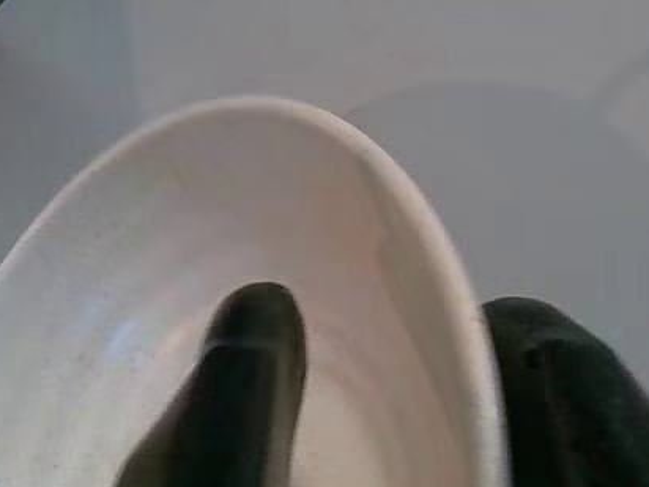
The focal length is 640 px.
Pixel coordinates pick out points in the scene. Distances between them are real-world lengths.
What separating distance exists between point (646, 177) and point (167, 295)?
0.404 feet

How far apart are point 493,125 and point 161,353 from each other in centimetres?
10.8

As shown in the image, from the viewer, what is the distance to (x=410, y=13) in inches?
7.82

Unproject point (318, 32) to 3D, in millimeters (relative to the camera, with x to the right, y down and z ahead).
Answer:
(-2, -72, 221)

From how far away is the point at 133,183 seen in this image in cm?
16.7

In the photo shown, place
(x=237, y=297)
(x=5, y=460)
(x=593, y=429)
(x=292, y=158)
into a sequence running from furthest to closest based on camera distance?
(x=5, y=460) → (x=292, y=158) → (x=237, y=297) → (x=593, y=429)

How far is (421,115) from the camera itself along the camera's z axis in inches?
6.92

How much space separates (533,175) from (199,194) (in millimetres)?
81

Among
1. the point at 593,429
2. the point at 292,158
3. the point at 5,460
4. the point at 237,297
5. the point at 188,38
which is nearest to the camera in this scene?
the point at 593,429

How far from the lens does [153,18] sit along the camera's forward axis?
303 mm

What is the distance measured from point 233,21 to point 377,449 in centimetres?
18.9

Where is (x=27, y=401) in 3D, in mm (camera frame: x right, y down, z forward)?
(-83, 44, 180)

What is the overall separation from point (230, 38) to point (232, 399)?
209mm

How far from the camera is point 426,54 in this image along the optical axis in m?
0.187

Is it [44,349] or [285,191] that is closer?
[285,191]

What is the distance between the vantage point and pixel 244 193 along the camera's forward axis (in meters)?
0.154

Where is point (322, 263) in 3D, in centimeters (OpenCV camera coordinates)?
(0.0, 0.5, 14.1)

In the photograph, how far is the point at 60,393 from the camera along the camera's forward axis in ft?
0.596

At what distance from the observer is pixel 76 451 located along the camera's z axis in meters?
0.180

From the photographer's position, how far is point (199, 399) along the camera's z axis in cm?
7.1

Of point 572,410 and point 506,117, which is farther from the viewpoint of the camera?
point 506,117

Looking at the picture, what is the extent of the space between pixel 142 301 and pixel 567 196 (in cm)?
11.5

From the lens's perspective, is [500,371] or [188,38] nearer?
[500,371]
